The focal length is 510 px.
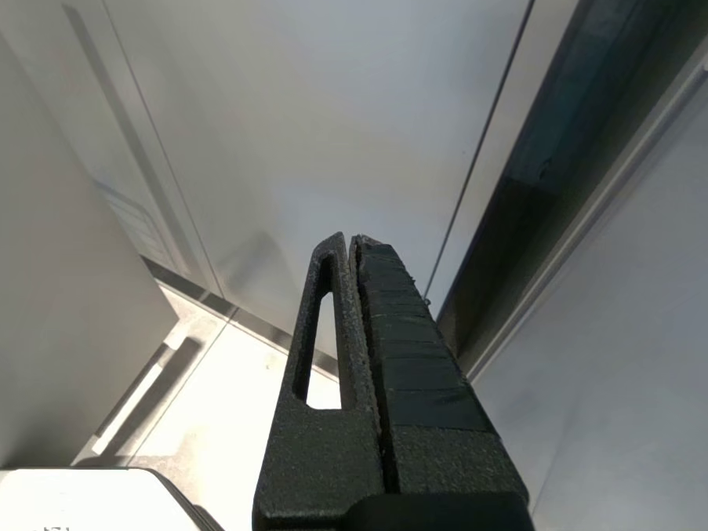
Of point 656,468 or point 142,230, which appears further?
point 142,230

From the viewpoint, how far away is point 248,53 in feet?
1.161

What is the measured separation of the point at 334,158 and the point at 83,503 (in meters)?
0.459

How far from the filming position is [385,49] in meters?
0.305

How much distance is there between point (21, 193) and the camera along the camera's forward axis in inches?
17.00

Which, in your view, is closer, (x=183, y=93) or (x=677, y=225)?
(x=677, y=225)

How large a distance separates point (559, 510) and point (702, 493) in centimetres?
18.9

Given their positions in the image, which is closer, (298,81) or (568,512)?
(298,81)

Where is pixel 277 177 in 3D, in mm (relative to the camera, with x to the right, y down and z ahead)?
(-73, -82, 467)

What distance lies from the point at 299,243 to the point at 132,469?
0.318 m

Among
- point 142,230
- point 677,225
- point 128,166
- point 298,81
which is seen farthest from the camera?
point 142,230

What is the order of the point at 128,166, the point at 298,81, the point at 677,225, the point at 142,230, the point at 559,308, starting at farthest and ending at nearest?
the point at 142,230, the point at 128,166, the point at 298,81, the point at 559,308, the point at 677,225

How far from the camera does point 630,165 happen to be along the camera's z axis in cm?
20.1

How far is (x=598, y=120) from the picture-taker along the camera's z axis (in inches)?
10.75

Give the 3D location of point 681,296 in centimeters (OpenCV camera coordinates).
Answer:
(14.4, 1.4, 23.1)

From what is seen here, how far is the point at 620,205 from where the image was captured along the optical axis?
0.212m

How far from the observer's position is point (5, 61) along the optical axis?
1.204ft

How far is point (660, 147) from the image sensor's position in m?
0.186

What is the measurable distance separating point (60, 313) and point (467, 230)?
0.460m

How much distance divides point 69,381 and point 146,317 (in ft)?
0.463

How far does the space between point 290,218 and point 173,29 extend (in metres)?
0.210

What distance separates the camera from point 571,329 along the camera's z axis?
28.6cm

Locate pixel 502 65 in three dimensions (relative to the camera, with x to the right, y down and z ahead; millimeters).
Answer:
(81, -110, 283)
